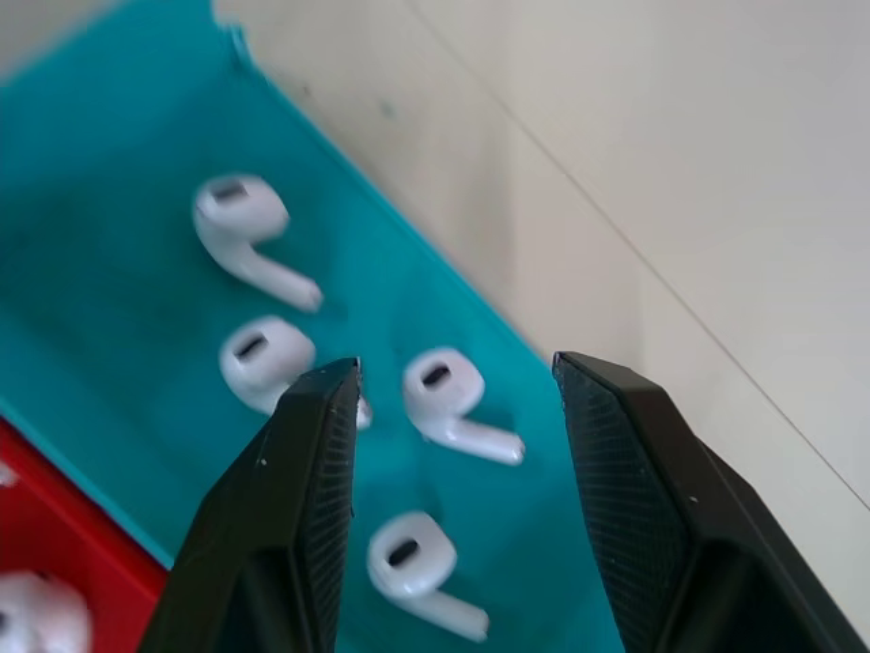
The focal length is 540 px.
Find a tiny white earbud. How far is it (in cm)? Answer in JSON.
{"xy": [442, 387], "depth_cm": 14.7}
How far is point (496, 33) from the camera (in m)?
0.185
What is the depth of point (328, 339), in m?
0.161
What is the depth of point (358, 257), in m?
0.168
